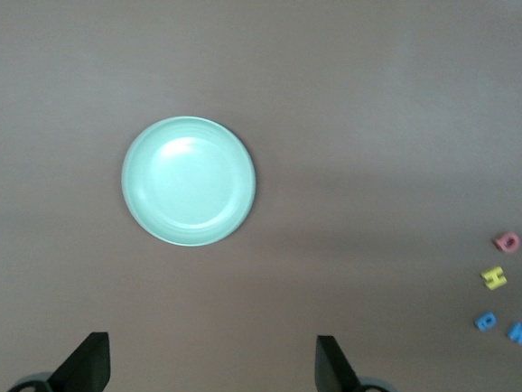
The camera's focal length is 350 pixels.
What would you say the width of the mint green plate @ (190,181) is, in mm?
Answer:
205 mm
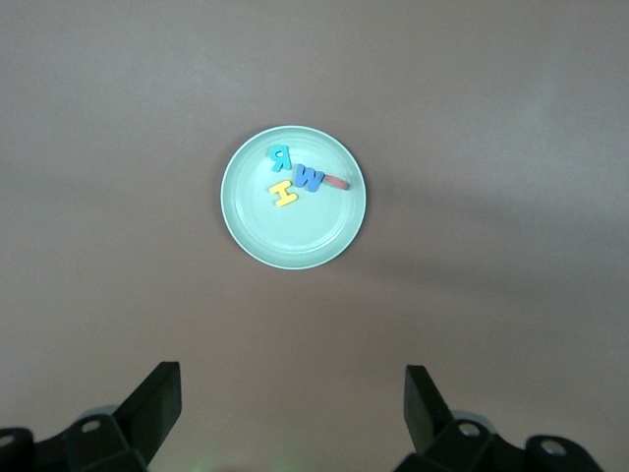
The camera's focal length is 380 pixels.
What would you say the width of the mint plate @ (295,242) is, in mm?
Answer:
201 mm
